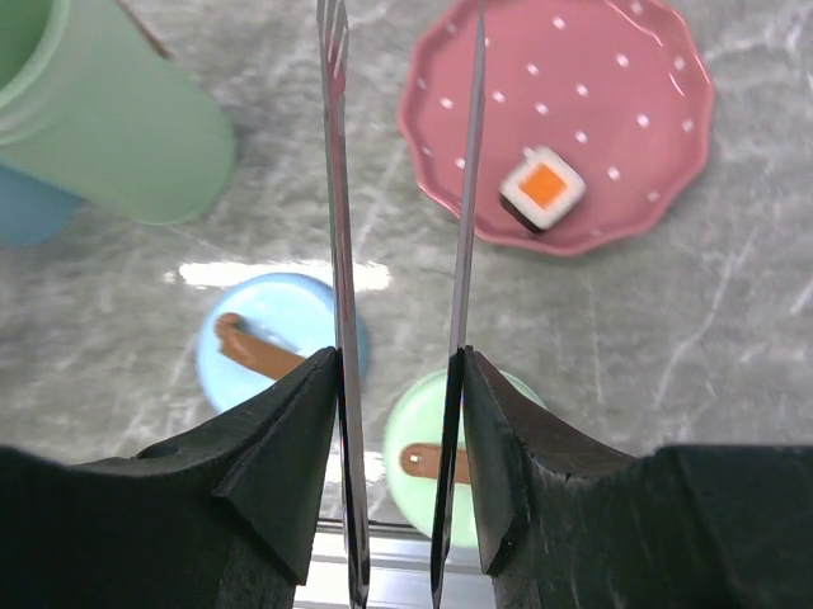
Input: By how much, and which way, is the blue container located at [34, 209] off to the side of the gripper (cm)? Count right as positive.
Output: -25.9
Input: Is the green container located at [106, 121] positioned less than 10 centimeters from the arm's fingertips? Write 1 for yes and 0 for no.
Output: 0
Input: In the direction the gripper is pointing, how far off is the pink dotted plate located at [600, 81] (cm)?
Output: 24.3
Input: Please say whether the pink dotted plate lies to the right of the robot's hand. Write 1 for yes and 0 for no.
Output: 1
